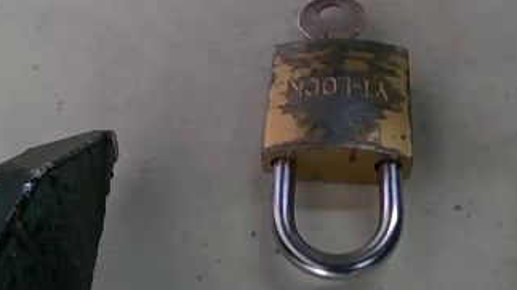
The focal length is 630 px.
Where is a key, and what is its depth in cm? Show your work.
Location: (324, 16)
Endpoints: (298, 19), (363, 15)
Size in the image = sqrt((363 - 298)**2 + (19 - 15)**2) = 65 px
True size ~ 1.3 cm
Distance = focal length * true size / size in the image = 630 * 1.3 / 65 = 12.6 cm
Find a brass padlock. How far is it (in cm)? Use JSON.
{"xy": [340, 120], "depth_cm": 9.9}
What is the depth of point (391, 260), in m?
0.098
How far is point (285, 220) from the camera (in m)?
0.098
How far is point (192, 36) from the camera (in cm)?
12.7
